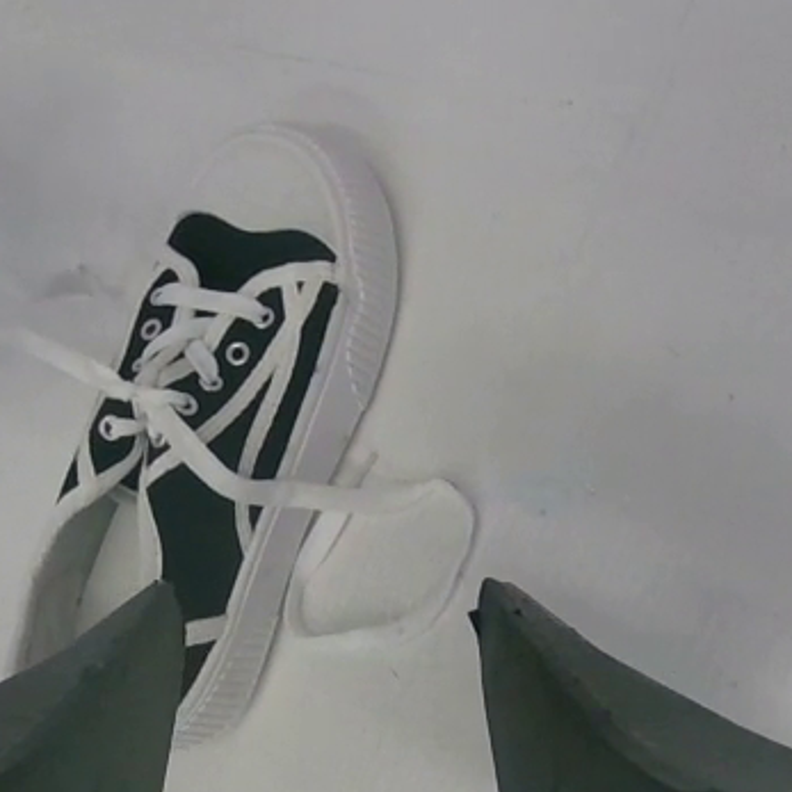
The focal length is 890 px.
With 10 cm more along my pointing direction, would I still be short of the black tongue at [227, 254]? (Y/N) Y
If the gripper were to line up with the sneaker at [236, 391], would it shift left or right? left
What is the forward (approach-axis) distance from the jaw tips to the sneaker at [236, 391], in centimeters? No need to be exact. Just the number. 15
Side offset from my fingertips to the black tongue at [227, 254], in centimeters? No need to be exact. left 4
